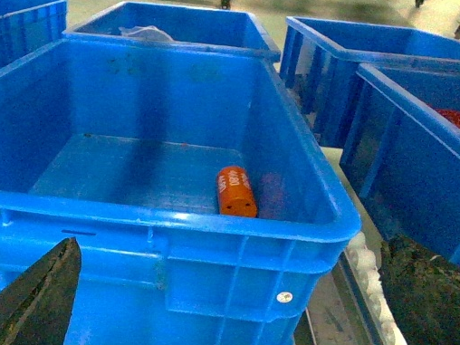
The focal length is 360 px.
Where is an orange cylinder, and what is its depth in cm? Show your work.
Position in the image: (233, 186)
Edges: (217, 194), (251, 190)
Size in pixels = sqrt((251 - 217)**2 + (194 - 190)**2) = 34 px
Physical size ~ 4.3 cm
Depth = focal length * physical size / size in pixels = 360 * 4.3 / 34 = 45.5 cm
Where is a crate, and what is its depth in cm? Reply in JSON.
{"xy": [88, 142], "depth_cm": 60.8}
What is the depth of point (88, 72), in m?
0.576
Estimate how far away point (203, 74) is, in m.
0.565
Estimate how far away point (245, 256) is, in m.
0.210
